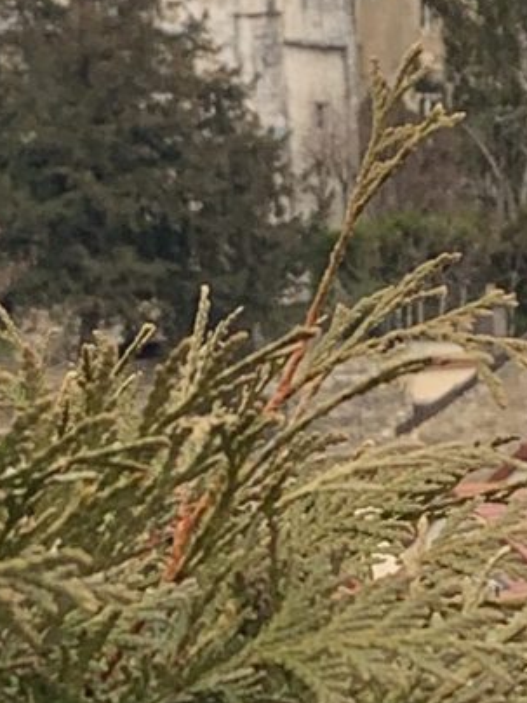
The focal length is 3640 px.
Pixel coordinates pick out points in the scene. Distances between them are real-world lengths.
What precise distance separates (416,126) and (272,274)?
172ft

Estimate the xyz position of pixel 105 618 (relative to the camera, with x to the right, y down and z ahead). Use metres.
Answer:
(-0.15, 0.26, 3.56)

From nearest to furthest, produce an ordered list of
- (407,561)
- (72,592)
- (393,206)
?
1. (72,592)
2. (407,561)
3. (393,206)

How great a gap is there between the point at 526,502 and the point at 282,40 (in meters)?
71.8

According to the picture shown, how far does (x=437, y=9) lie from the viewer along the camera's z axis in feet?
250

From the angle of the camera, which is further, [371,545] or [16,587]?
[371,545]

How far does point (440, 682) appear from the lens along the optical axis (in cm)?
366

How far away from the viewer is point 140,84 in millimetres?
57582

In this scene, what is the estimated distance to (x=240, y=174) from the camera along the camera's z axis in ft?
188

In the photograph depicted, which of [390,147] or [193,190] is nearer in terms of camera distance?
[390,147]

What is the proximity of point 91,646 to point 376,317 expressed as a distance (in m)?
0.71

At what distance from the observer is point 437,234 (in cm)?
6101

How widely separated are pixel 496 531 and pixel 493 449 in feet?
0.67

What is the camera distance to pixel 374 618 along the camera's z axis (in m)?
3.75

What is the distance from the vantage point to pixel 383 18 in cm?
7892

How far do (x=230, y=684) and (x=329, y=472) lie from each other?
1.59 feet

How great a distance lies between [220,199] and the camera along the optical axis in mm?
56563

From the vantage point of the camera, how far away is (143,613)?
3.56 m

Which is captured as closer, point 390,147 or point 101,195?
point 390,147

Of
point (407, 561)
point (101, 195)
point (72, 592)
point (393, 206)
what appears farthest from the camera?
point (393, 206)

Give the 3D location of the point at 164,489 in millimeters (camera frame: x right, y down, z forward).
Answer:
(-101, 141, 3731)

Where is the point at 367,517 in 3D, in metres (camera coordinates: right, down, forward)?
(0.12, 0.19, 4.18)

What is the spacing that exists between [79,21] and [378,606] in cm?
5479
